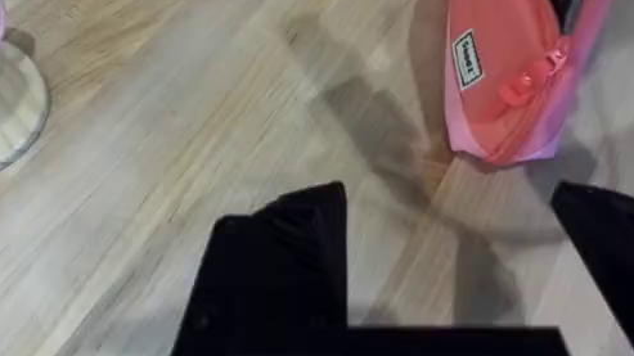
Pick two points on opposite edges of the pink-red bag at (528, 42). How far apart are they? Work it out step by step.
Real size ≈ 9.0 cm
Endpoints: (448, 36), (590, 47)
Size in the image = sqrt((590 - 448)^2 + (47 - 36)^2) = 142 px
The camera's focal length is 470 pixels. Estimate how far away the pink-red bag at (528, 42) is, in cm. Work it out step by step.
Distance = focal length * real size / size in the image = 470 * 9.0 / 142 = 29.8 cm
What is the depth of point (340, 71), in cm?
34.3
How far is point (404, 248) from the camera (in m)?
0.302
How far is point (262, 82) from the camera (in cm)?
33.2
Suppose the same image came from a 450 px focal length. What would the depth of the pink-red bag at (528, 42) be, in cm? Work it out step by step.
Distance = focal length * real size / size in the image = 450 * 9.0 / 142 = 28.5 cm
